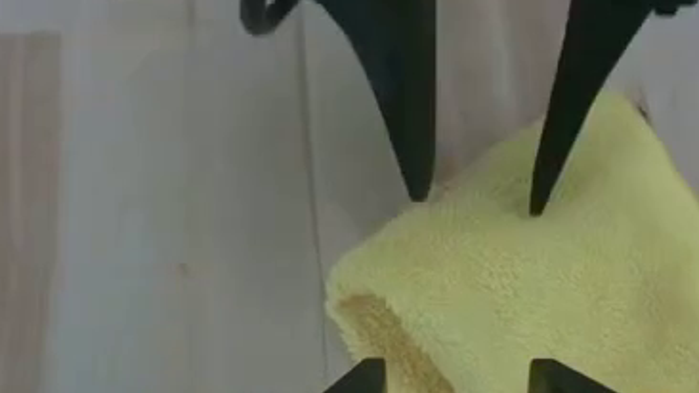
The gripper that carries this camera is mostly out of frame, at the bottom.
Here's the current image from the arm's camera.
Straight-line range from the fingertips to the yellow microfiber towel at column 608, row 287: one hundred twenty-five millimetres.
